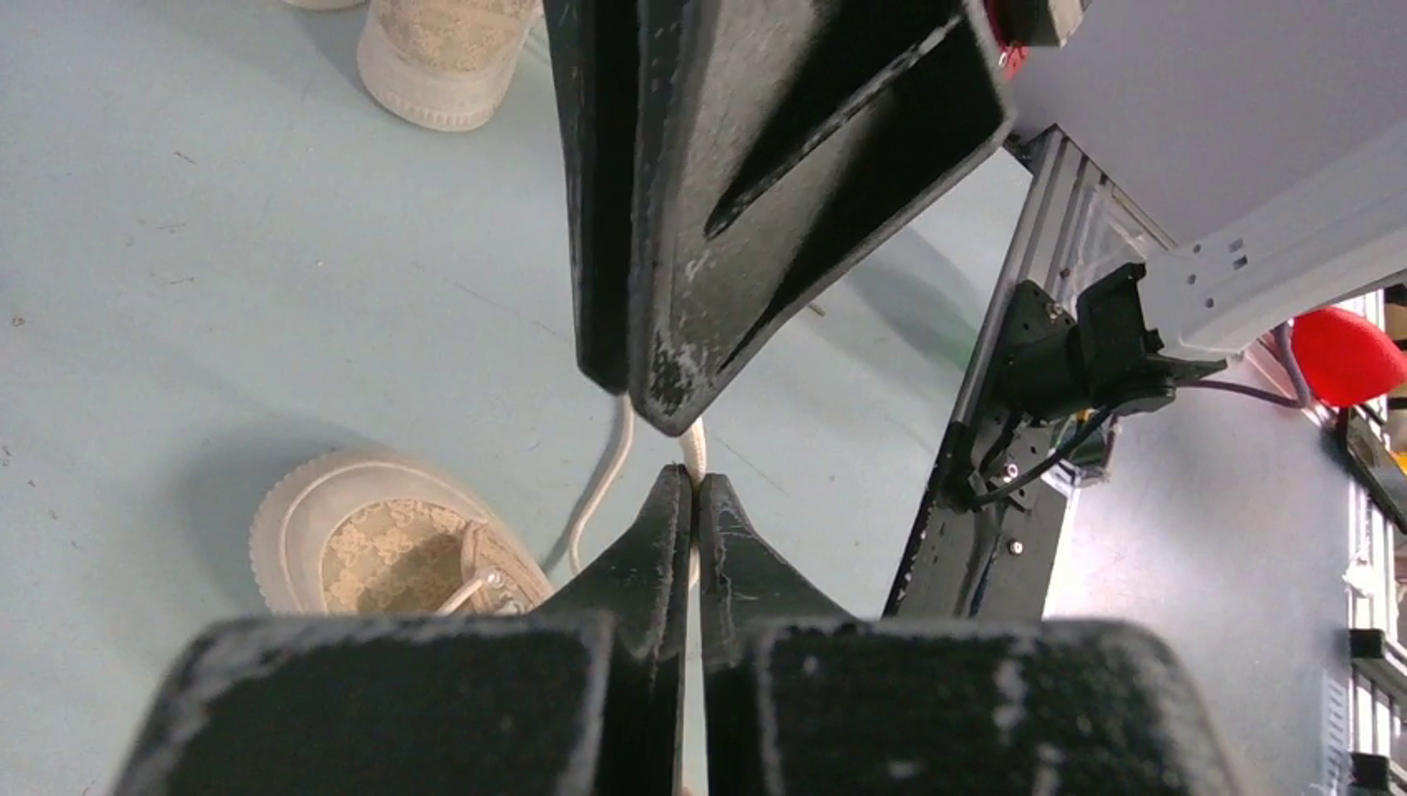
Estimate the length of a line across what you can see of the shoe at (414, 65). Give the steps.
Real span ≈ 8.3 cm
Opposite edges: (359, 65), (515, 65)
Span in the image = 515 − 359 = 156 px
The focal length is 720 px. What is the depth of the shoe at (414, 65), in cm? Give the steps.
Distance from the camera = focal length × real span / span in the image = 720 × 8.3 / 156 = 38.3 cm
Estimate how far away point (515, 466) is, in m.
0.382
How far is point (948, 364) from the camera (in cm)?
55.6
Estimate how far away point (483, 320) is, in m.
0.396
